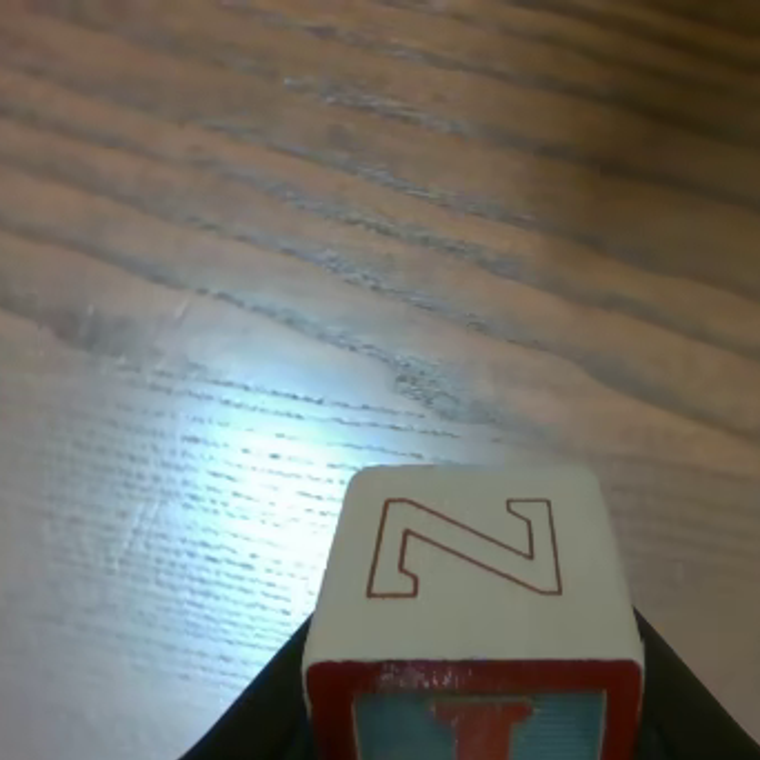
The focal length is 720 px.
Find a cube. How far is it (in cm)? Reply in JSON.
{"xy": [472, 670], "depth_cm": 6.4}
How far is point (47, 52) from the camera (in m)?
0.148
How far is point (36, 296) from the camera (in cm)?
16.5
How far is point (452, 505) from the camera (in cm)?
8.1
